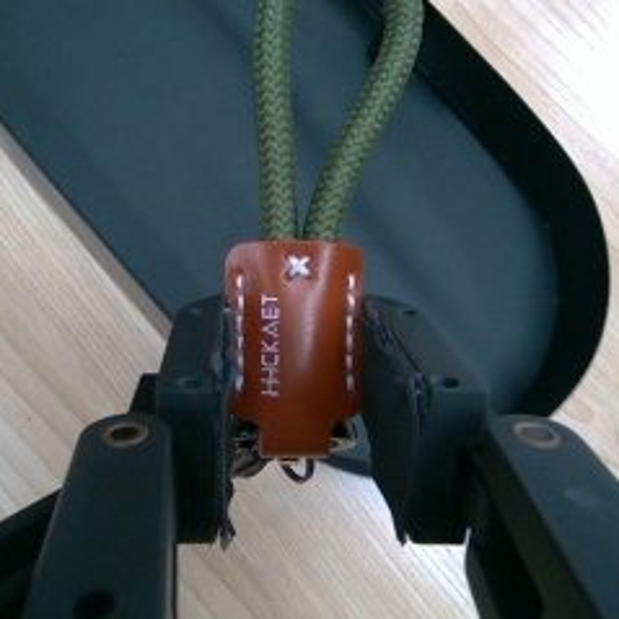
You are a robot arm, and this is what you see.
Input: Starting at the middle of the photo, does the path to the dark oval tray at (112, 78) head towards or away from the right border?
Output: Away from.
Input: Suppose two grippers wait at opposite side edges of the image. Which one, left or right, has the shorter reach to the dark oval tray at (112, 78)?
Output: Left.
